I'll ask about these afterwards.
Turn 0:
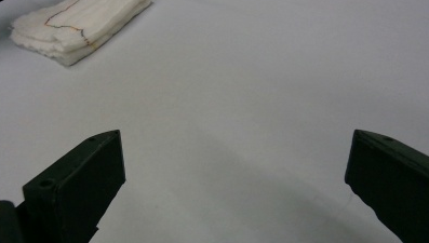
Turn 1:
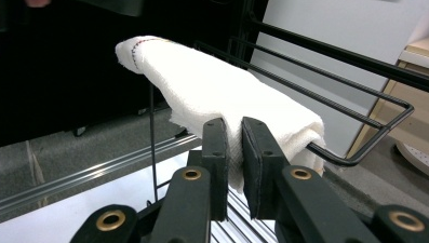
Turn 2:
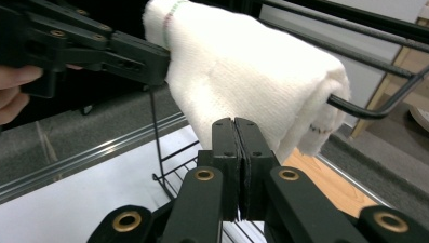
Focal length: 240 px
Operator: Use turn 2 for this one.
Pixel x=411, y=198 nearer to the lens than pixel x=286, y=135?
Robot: no
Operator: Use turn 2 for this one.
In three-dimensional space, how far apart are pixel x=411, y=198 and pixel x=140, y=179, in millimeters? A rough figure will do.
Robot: A string stretched from pixel x=411, y=198 to pixel x=140, y=179 would measure 1286 millimetres.
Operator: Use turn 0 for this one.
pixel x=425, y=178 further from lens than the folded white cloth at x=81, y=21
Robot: no
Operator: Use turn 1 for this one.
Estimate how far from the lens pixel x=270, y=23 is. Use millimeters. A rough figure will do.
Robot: Measured from the camera, pixel x=270, y=23 is 1453 millimetres away.
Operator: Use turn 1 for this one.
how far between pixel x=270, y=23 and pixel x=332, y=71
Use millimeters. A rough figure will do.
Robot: The distance separating pixel x=270, y=23 and pixel x=332, y=71 is roughly 482 millimetres.
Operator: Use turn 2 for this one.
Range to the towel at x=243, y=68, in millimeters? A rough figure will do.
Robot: The towel at x=243, y=68 appears at a camera distance of 131 millimetres.
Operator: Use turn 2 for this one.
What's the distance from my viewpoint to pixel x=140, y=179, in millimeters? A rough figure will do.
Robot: Seen from the camera, pixel x=140, y=179 lies at a depth of 375 millimetres.
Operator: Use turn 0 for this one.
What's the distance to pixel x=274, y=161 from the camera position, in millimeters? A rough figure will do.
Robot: As far as I can tell, pixel x=274, y=161 is 141 millimetres from the camera.
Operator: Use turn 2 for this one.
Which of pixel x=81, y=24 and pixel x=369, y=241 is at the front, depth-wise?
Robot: Looking at pixel x=81, y=24 and pixel x=369, y=241, the camera sits closer to pixel x=369, y=241.
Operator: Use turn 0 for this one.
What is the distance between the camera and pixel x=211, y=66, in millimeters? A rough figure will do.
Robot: The scene depth at pixel x=211, y=66 is 204 millimetres.
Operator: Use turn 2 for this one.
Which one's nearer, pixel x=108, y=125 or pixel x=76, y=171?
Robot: In the depth comparison of pixel x=108, y=125 and pixel x=76, y=171, the closer one is pixel x=76, y=171.
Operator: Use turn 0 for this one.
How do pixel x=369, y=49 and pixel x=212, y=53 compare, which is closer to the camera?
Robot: Weighing pixel x=369, y=49 against pixel x=212, y=53 for camera distance, the nearer is pixel x=369, y=49.
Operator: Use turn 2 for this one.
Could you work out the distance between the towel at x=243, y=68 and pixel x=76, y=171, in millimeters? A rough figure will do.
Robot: In the real scene, the towel at x=243, y=68 and pixel x=76, y=171 are separated by 1271 millimetres, point to point.
